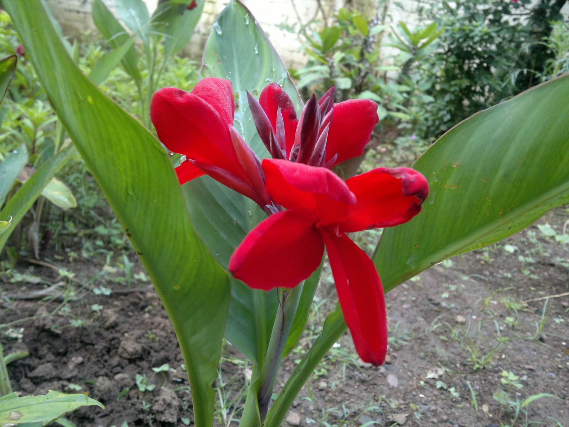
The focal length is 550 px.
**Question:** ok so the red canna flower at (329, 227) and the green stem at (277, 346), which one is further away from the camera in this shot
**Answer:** The green stem

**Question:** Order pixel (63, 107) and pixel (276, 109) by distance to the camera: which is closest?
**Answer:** Pixel (63, 107)

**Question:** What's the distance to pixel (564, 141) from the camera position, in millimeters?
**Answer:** 273 mm

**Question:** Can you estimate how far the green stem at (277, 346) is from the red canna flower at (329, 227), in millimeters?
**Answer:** 86 mm

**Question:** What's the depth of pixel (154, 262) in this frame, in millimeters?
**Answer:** 257 mm

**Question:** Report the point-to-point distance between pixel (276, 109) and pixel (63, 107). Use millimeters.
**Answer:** 102 mm

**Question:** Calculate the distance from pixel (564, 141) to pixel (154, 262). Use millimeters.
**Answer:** 210 mm

